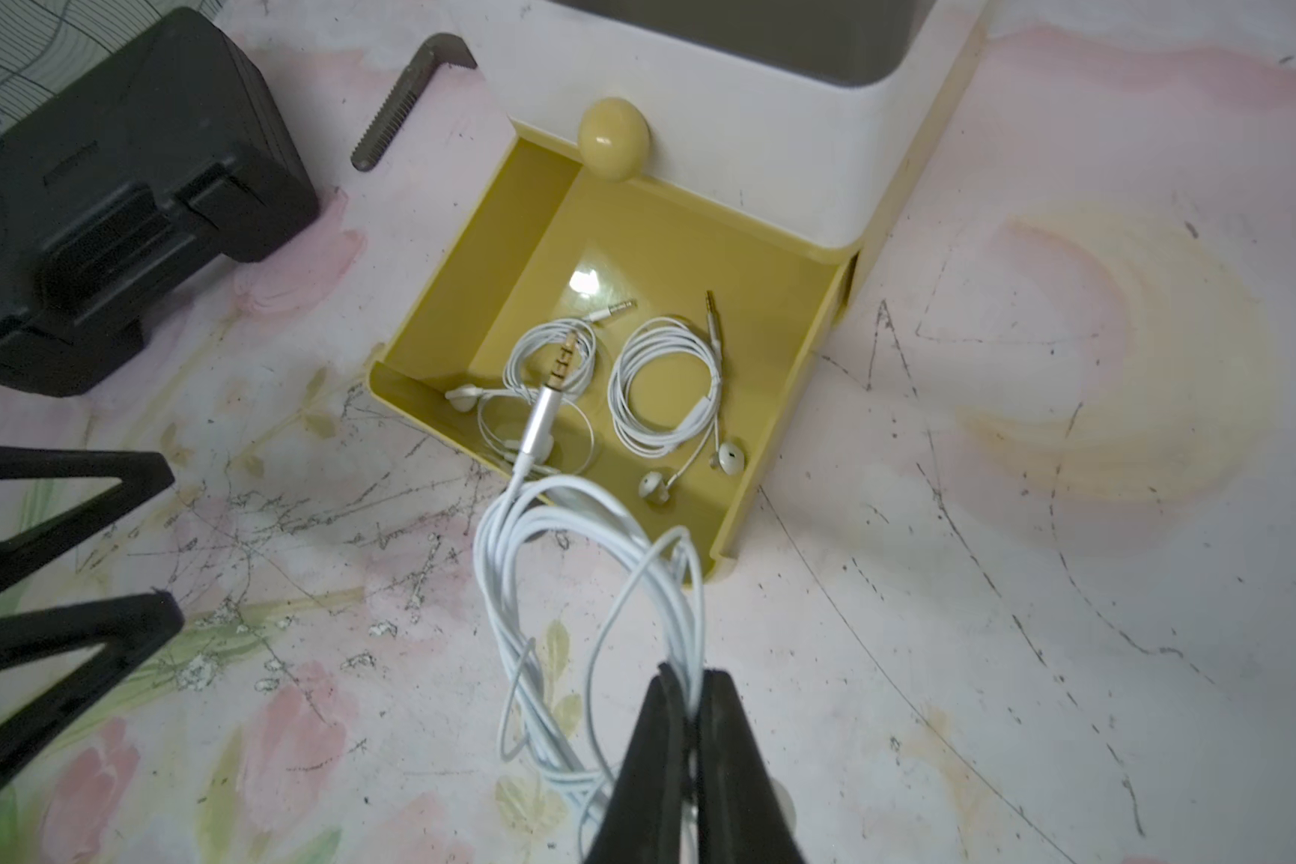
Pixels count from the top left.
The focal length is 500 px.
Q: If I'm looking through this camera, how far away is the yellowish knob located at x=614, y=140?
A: ~19.4 centimeters
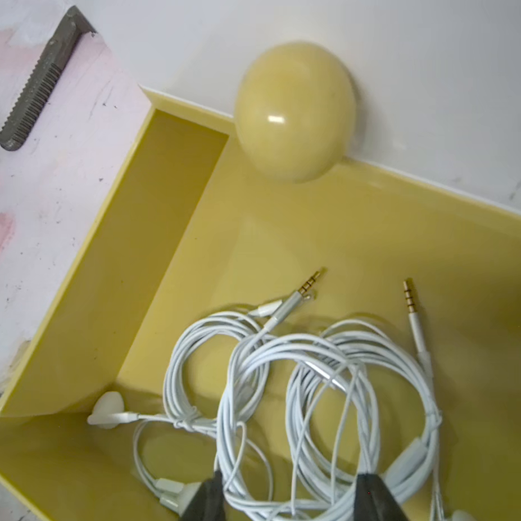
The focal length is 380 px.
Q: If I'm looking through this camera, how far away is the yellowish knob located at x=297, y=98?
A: ~7.9 centimeters
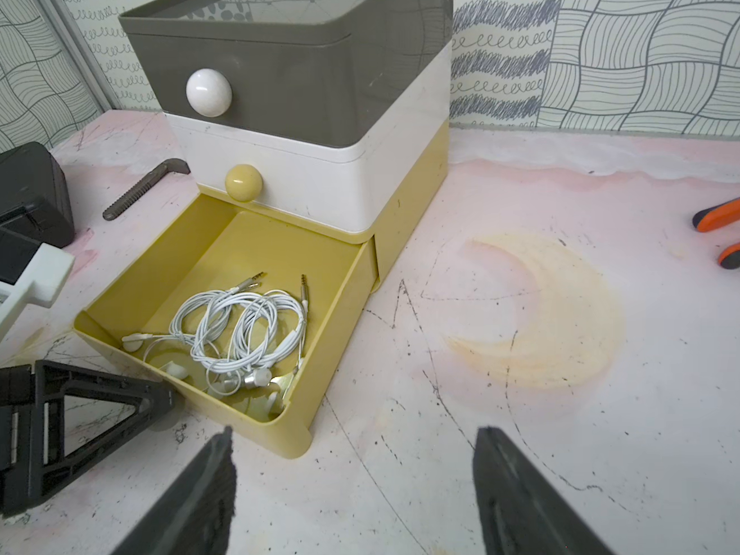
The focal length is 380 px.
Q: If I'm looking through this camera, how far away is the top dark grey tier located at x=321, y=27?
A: ~19.7 centimeters
